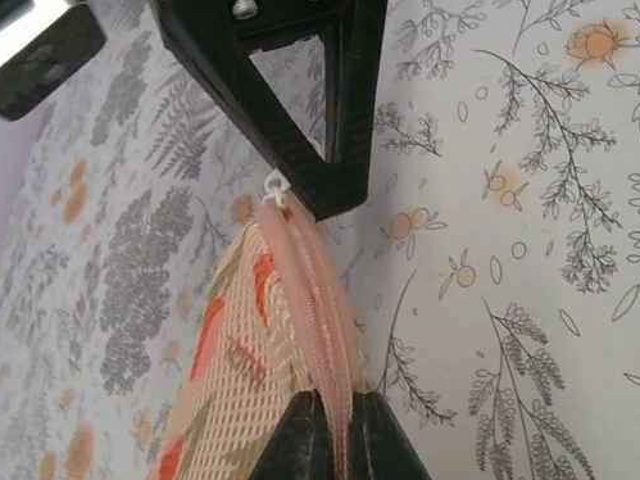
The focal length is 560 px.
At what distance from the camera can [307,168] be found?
165mm

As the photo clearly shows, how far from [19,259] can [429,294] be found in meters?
0.472

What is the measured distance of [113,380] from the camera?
358 millimetres

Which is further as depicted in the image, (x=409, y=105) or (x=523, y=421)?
(x=409, y=105)

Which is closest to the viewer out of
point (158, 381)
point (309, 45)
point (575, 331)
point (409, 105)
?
point (575, 331)

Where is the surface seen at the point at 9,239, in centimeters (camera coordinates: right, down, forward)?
(-33.1, -0.1, 59.3)

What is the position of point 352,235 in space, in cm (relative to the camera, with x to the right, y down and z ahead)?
(1.5, -0.2, 26.5)

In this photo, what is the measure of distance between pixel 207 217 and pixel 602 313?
0.796 feet

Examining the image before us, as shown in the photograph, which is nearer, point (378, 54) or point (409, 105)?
point (378, 54)

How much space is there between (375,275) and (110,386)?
8.14 inches

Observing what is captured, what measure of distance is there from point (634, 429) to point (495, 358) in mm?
48

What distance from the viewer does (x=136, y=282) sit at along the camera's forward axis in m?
0.383

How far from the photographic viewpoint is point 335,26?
0.551 feet

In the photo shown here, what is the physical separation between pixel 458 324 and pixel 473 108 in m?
0.097

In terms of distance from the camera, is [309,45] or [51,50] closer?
[51,50]

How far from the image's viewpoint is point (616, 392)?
0.554 ft

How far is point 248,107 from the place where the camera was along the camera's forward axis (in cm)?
15.7

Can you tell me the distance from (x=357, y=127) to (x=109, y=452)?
266 mm

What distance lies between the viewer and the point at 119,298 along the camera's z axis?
391 mm

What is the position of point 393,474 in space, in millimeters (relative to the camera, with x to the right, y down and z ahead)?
(8, 27, 65)

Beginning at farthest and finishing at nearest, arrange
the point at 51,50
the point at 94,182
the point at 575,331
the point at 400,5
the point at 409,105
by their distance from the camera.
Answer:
the point at 94,182 > the point at 400,5 > the point at 409,105 > the point at 575,331 > the point at 51,50

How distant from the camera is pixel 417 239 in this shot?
23.9 cm

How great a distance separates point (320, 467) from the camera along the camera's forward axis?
7.1 centimetres
